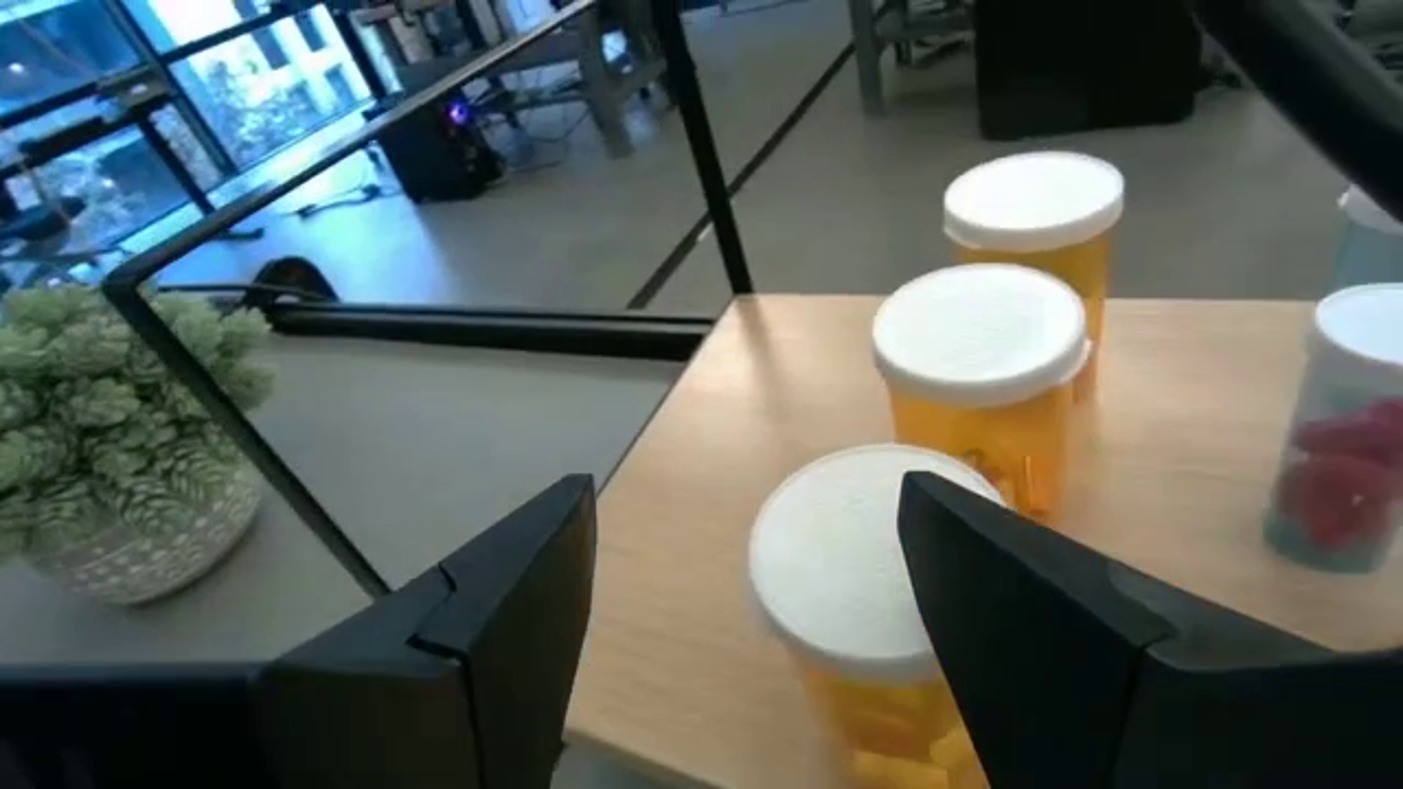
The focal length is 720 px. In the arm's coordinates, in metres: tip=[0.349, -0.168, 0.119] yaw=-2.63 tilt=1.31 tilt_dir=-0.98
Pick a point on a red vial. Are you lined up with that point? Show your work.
Red vial: at (1340, 439)
Going straight down, the gripper lands at: (787, 581)
Offset right in the picture ≈ 0.111 m
Offset up in the picture ≈ 0.033 m
Picture right, in the arm's axes = (cos(yaw), sin(yaw)) = (cos(-2.63), sin(-2.63)) = (-0.872, -0.490)
Picture up, in the arm's axes = (-sin(yaw), cos(yaw)) = (0.490, -0.872)
Move = offset right · picture right + offset up · picture up = 0.111 · (-0.872, -0.490) + 0.033 · (0.490, -0.872) = (-0.081, -0.083) m
Goal = tip + move = (0.349, -0.168) + (-0.081, -0.083) = (0.268, -0.251) m
Distance to move = √((-0.081)² + (-0.083)²) = 0.116 m
Lined up (within 0.02 m)? 0.116 ≥ 0.02, so no
